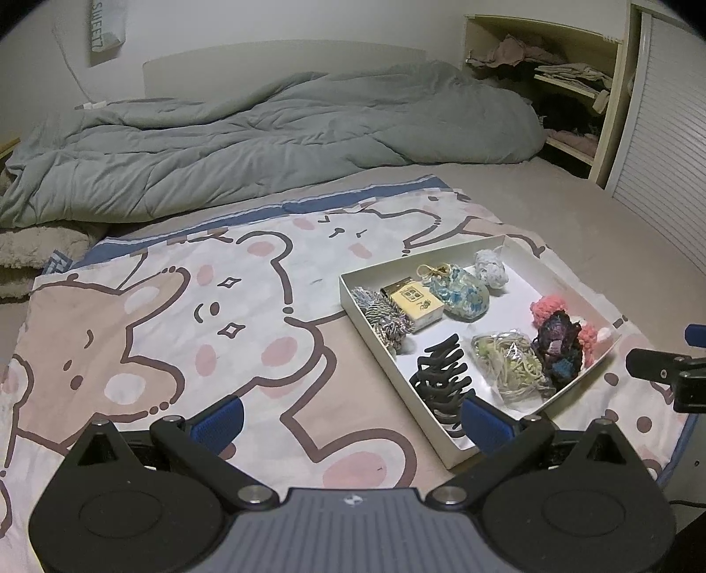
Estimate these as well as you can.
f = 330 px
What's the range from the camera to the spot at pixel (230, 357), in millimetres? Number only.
382
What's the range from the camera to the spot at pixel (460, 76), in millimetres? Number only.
1049
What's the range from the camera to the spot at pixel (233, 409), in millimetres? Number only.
126
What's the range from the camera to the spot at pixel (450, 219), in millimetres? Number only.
626
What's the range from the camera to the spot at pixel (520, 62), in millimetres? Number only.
939
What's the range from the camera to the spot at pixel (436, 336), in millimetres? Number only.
416
